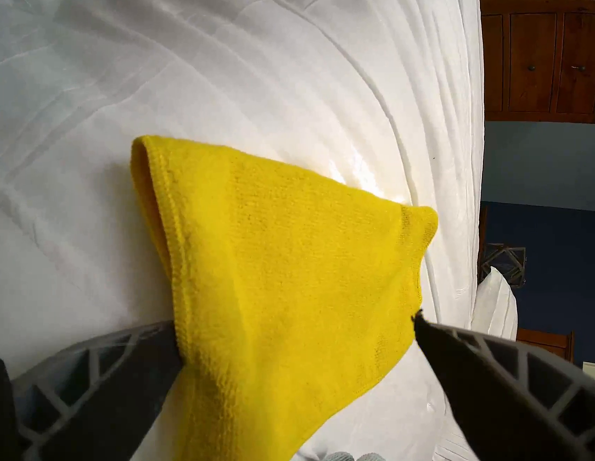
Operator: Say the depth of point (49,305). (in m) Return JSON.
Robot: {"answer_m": 0.103}
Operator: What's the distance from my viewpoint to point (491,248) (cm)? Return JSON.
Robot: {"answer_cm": 196.0}
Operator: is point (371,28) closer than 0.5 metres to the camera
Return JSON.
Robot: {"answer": true}
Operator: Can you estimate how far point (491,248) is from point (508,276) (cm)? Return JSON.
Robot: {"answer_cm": 20.1}
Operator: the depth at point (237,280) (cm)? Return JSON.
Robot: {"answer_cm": 12.9}
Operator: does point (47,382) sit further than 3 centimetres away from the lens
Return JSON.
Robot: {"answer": true}
